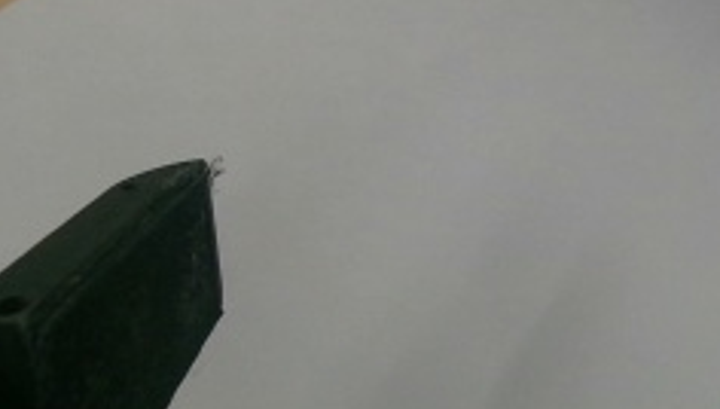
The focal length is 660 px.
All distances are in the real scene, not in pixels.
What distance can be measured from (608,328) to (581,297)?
1.3 centimetres

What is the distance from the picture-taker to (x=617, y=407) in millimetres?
181

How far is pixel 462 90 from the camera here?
25.9 cm

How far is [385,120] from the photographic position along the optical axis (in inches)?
10.16

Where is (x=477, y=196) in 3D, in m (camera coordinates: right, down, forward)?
(0.042, -0.003, 0.229)

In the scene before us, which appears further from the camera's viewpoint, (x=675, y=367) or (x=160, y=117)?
(x=160, y=117)

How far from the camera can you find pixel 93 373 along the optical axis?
0.072m

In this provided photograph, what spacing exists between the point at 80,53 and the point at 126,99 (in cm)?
4.6

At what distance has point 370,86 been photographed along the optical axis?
27.0cm

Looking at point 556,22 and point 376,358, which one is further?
point 556,22

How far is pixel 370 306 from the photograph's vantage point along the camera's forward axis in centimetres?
21.6

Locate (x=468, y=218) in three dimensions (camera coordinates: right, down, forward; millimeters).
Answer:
(38, 5, 226)

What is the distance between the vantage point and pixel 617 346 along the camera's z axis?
190 mm

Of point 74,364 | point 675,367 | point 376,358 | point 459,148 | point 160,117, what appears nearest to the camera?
point 74,364

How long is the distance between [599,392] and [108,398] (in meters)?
0.148

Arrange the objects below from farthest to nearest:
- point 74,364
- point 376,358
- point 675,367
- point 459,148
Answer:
1. point 459,148
2. point 376,358
3. point 675,367
4. point 74,364

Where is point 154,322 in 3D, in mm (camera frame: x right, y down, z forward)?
(-23, 13, 82)

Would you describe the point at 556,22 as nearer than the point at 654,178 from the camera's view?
No

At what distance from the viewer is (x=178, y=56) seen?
30.5cm

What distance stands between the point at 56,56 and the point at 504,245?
230mm

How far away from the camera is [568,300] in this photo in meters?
0.201

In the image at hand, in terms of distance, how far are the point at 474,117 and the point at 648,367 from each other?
0.362ft

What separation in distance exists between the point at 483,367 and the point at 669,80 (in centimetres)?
13.4
